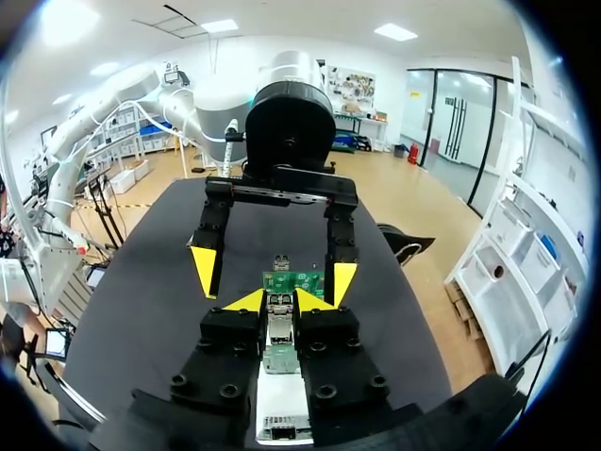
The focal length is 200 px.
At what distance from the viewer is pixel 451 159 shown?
9.454ft

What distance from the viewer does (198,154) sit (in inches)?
128.39

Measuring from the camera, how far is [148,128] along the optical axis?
3159mm

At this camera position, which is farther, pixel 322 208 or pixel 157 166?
pixel 157 166

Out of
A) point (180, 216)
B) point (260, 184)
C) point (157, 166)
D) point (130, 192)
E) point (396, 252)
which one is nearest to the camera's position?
point (260, 184)

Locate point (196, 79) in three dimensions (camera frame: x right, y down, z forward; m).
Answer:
(-2.110, -3.035, 2.897)

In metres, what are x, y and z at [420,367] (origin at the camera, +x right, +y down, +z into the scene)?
(0.191, 0.222, 0.209)

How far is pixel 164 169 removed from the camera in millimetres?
2747

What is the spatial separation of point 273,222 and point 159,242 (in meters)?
0.293

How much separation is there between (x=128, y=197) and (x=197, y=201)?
100.01 inches

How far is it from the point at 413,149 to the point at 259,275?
14.561ft

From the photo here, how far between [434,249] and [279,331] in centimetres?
199.5

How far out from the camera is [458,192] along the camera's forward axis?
2.811m

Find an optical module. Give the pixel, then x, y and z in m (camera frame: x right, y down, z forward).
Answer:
(279, 330), at (-0.013, 0.068, 0.116)

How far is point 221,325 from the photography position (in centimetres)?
7.0

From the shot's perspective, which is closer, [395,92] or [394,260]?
[394,260]

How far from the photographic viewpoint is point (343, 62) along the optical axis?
3021 millimetres

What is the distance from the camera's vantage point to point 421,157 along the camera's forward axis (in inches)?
142.29
